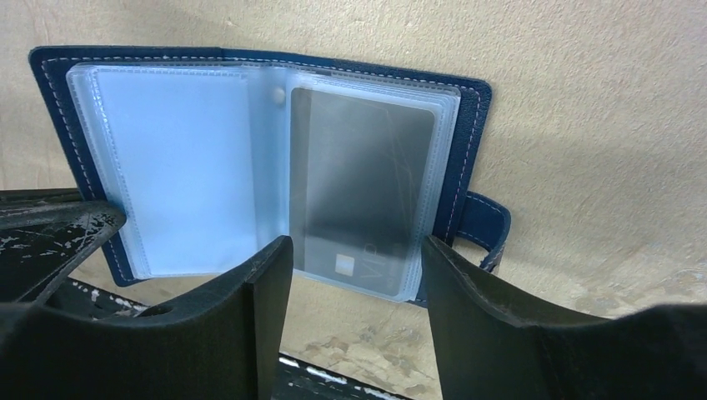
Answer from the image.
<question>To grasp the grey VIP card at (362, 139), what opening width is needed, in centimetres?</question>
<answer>5.4</answer>
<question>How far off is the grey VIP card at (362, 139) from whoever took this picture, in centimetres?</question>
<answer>14.0</answer>
